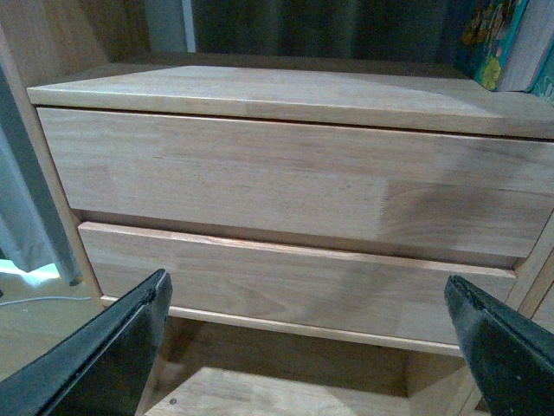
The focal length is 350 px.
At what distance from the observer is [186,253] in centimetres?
45.0

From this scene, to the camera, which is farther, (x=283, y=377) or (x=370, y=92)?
(x=283, y=377)

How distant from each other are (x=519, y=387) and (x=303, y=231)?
329 millimetres

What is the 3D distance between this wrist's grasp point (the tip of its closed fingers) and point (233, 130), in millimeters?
274

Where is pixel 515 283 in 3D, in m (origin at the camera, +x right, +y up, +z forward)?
(0.277, -0.082, 0.397)

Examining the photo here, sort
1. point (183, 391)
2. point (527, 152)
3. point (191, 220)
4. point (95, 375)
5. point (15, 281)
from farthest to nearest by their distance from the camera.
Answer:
point (15, 281)
point (183, 391)
point (191, 220)
point (527, 152)
point (95, 375)

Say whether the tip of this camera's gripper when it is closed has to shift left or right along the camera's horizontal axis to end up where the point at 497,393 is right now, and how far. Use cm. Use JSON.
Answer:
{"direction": "right", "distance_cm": 4.4}

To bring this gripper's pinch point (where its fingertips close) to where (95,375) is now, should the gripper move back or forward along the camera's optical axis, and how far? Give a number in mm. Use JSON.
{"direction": "back", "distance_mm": 36}

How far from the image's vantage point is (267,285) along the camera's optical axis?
45.8 cm

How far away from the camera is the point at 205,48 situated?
70.0 cm

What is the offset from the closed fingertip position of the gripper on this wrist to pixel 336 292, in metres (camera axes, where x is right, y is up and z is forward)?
(0.068, -0.081, 0.344)

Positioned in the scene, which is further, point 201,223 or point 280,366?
point 280,366

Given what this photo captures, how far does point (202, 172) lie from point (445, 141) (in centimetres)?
24.9

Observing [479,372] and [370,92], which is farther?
[370,92]

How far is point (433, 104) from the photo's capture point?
1.116ft

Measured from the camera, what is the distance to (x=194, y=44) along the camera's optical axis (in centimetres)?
69.9

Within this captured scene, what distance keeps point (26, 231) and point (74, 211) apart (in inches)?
29.55

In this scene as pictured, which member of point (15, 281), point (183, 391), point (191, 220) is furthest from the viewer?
point (15, 281)

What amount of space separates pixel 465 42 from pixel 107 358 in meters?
0.59

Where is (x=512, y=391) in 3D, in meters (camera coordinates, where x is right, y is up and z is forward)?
(0.053, -0.040, 0.077)

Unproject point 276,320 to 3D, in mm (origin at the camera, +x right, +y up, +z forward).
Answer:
(0, -153, 493)

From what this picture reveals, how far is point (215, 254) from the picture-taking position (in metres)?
0.44

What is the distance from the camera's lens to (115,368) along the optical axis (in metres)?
0.07

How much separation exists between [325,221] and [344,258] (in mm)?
58

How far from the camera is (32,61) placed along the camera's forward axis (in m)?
0.38

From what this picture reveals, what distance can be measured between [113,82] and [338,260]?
335mm

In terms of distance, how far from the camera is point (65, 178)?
0.42 m
